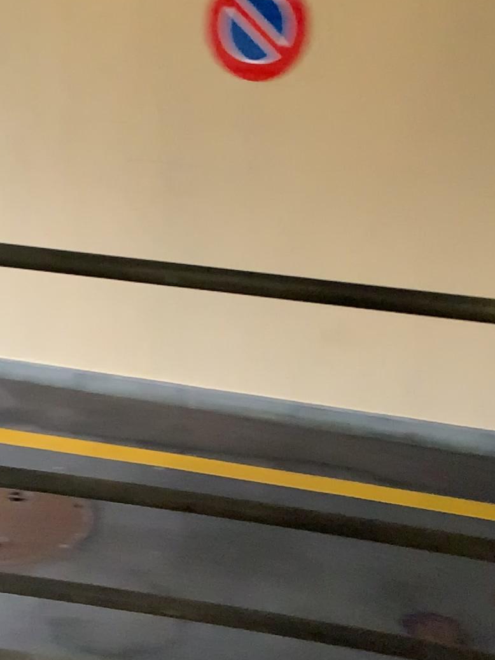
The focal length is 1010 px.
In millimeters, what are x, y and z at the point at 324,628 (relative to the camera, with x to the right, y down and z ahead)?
(142, 549, 1841)

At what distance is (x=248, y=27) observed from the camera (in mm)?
4937

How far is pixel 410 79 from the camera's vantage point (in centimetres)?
485

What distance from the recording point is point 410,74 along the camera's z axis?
484 cm

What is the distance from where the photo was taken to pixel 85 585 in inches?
76.6

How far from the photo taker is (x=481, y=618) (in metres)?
3.83

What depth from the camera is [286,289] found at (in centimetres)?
179

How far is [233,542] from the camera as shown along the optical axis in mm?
4329

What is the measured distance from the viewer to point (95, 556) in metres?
4.33

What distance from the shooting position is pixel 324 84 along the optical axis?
4973 millimetres

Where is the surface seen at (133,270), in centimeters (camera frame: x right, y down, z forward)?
(-20, -11, 179)
